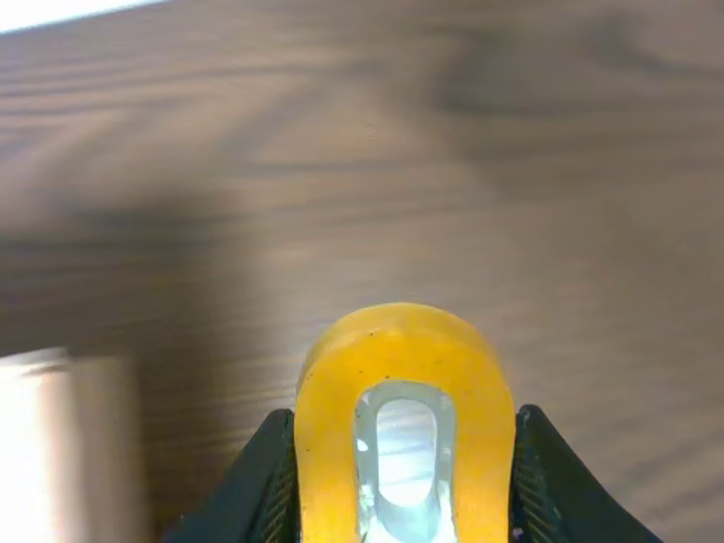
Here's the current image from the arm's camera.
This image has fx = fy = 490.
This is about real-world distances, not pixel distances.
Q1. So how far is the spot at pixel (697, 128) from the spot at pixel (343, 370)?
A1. 276mm.

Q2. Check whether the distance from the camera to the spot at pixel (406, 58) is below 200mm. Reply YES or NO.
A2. NO.

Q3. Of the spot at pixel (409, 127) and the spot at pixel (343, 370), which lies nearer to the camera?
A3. The spot at pixel (343, 370).

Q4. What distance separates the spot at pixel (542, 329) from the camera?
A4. 264mm.

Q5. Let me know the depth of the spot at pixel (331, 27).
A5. 282mm.

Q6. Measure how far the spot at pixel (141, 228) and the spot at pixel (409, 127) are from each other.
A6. 167mm.

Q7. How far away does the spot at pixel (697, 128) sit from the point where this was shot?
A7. 254mm.

